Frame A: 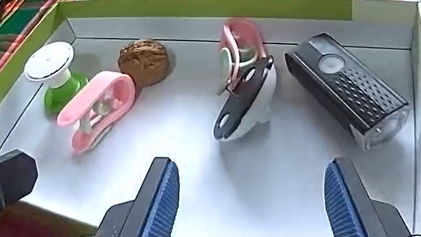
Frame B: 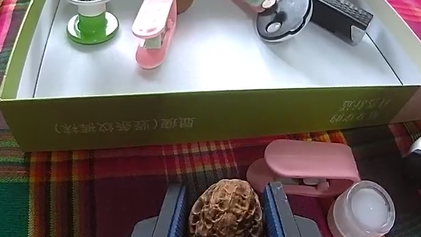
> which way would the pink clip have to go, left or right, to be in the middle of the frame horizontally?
Left
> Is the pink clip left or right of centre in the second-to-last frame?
Left
